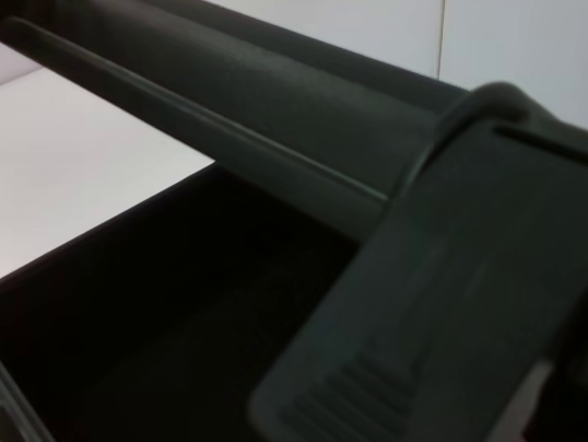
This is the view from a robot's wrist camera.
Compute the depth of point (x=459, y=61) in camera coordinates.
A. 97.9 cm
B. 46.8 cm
B
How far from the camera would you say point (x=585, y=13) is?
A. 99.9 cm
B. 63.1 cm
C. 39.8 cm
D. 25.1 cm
C
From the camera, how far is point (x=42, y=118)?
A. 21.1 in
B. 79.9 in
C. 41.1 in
A
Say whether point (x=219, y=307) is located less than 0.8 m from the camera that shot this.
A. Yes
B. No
A
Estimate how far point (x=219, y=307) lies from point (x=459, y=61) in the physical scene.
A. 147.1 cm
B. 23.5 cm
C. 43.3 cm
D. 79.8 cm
B
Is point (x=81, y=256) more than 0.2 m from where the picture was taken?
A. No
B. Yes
B
